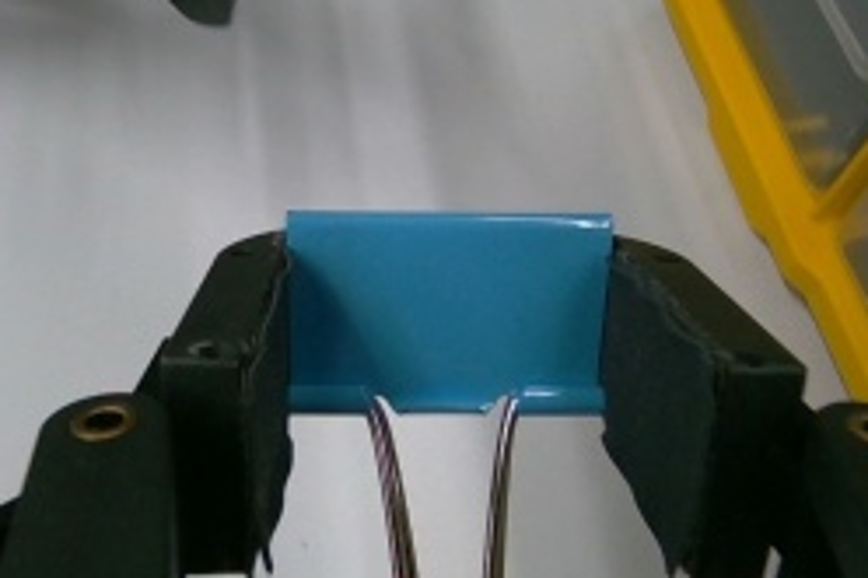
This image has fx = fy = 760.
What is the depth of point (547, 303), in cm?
8.8
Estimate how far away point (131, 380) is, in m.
0.288
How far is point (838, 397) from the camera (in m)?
0.259
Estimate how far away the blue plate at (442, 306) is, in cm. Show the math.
Actual size ≈ 2.3 cm
Edges: (449, 215), (449, 411)
Apparent size = 411 - 215 = 196 px
Distance = focal length × actual size / apparent size = 760 × 2.3 / 196 = 8.9 cm
